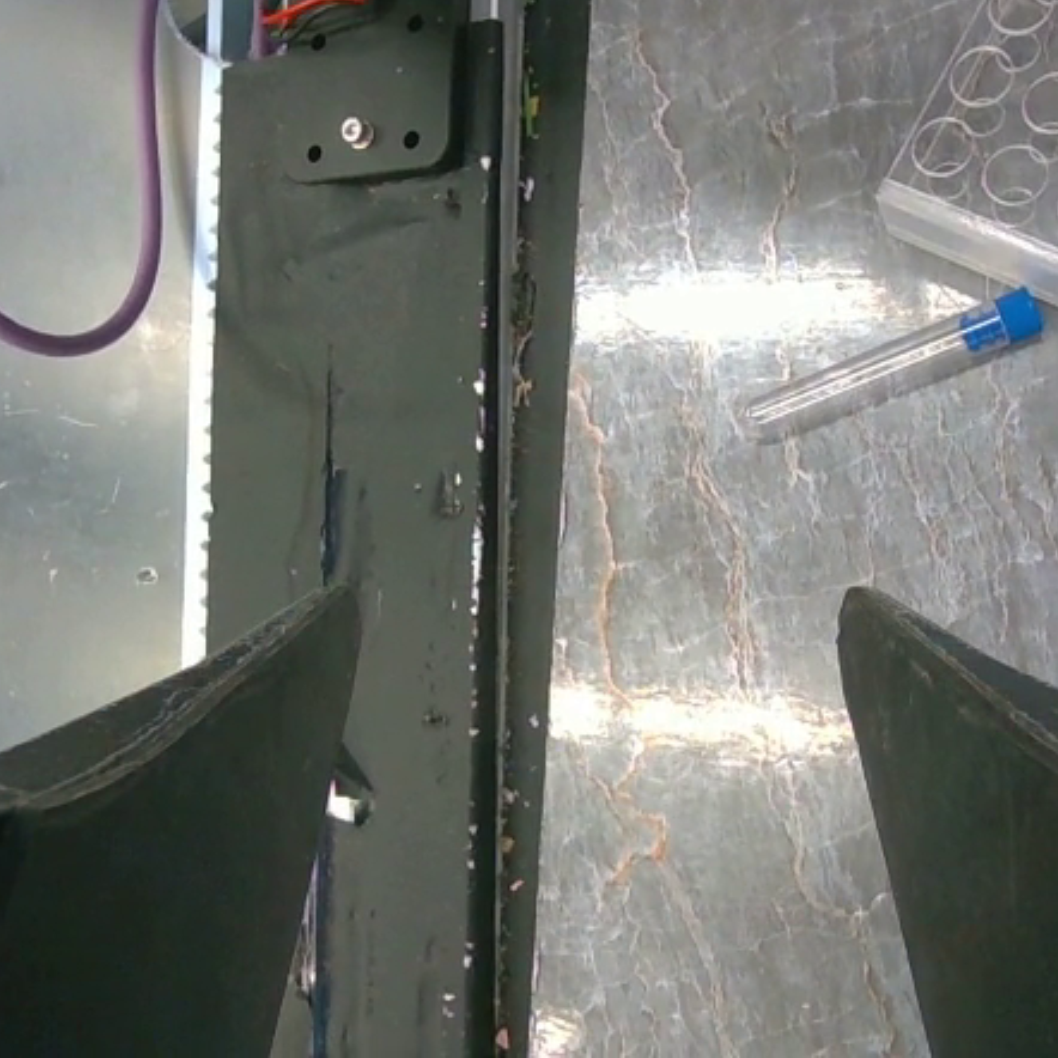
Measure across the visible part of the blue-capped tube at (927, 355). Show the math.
Physical span ≈ 8.6 cm
Endpoints: (744, 431), (1039, 309)
Span in the image = √((1039 - 744)² + (431 - 309)²) = 319 px
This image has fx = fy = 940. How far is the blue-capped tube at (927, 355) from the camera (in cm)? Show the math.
Depth = focal length × physical span / span in the image = 940 × 8.6 / 319 = 25.3 cm
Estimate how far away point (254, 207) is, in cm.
34.5
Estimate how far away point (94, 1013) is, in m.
0.074
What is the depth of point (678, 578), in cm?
28.8
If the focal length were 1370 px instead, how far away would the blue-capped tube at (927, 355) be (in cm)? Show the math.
Depth = focal length × physical span / span in the image = 1370 × 8.6 / 319 = 36.9 cm
